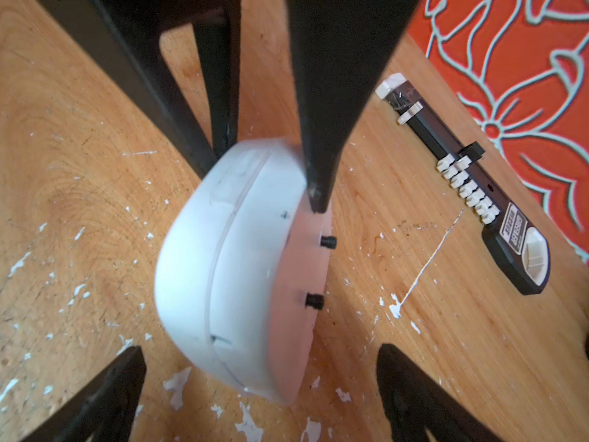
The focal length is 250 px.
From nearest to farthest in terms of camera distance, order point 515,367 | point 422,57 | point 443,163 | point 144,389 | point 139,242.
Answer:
point 144,389
point 139,242
point 515,367
point 443,163
point 422,57

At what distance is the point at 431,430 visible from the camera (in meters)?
0.074

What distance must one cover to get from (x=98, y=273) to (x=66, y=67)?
13.9cm

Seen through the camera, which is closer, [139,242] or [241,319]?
[241,319]

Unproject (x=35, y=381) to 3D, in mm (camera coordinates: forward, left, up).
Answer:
(95, 112, -65)

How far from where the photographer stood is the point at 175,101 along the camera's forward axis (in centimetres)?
7.0

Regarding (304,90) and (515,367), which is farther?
(515,367)

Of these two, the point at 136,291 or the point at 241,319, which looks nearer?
the point at 241,319

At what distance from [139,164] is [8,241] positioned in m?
0.075

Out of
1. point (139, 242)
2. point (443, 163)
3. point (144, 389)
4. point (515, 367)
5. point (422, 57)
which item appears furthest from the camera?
point (422, 57)

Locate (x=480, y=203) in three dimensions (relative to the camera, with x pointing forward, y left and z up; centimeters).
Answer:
(32.7, -21.4, 2.0)

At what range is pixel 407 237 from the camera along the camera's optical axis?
25.5 centimetres

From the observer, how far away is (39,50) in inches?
5.78

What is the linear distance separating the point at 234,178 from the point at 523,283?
349mm

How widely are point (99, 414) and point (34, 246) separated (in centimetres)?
9.6

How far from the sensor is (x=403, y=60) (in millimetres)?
423

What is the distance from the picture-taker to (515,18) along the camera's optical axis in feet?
1.290

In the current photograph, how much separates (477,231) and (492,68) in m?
0.273

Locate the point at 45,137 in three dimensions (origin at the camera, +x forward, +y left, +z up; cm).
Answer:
(13.0, 14.8, 4.6)

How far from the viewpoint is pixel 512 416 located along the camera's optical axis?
23.0 centimetres

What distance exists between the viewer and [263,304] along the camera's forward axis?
66mm

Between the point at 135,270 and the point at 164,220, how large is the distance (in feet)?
0.107

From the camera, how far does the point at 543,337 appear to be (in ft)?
0.975
